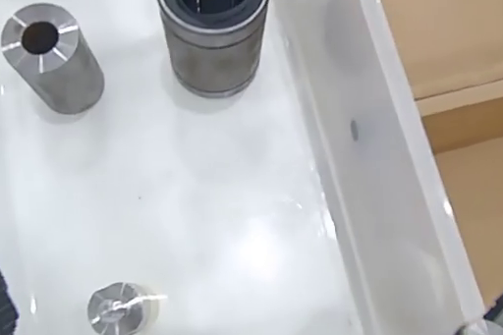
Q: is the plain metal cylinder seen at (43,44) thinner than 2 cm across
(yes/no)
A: No
